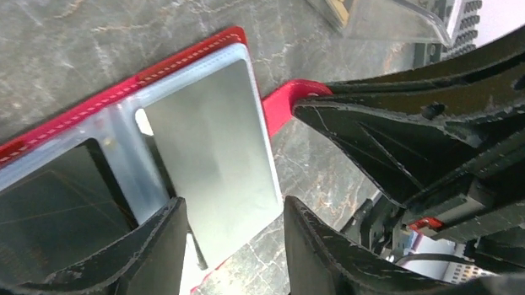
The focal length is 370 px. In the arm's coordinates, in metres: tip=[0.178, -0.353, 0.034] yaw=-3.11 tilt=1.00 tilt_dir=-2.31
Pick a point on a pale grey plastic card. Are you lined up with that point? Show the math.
Pale grey plastic card: at (213, 155)
Spot straight below the gripper: (206, 197)
Error right in the picture ≈ 0.004 m
Error up in the picture ≈ 0.018 m
Picture right, in the arm's axes = (cos(yaw), sin(yaw)) = (cos(-3.11), sin(-3.11)) = (-1.000, -0.032)
Picture up, in the arm's axes = (-sin(yaw), cos(yaw)) = (0.032, -1.000)
Move = error right × picture right + error up × picture up = 0.004 × (-1.000, -0.032) + 0.018 × (0.032, -1.000) = (-0.003, -0.018) m
Target = tip + move = (0.178, -0.353) + (-0.003, -0.018) = (0.175, -0.371) m
Distance to move = √((-0.003)² + (-0.018)²) = 0.018 m
Lined up (within 0.02 m)? 0.018 < 0.02, so yes
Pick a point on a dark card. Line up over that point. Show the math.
Dark card: at (19, 211)
Spot straight below the gripper: (206, 197)
Error right in the picture ≈ -0.072 m
Error up in the picture ≈ 0.013 m, ignoring height (the point only appears below the landing spot because of the viewpoint)
Picture right, in the arm's axes = (cos(yaw), sin(yaw)) = (cos(-3.11), sin(-3.11)) = (-1.000, -0.032)
Picture up, in the arm's axes = (-sin(yaw), cos(yaw)) = (0.032, -1.000)
Move = error right × picture right + error up × picture up = -0.072 × (-1.000, -0.032) + 0.013 × (0.032, -1.000) = (0.072, -0.011) m
Target = tip + move = (0.178, -0.353) + (0.072, -0.011) = (0.250, -0.364) m
Distance to move = √(0.072² + (-0.011)²) = 0.073 m
Lined up before the move (within 0.02 m)? 0.073 ≥ 0.02, so no
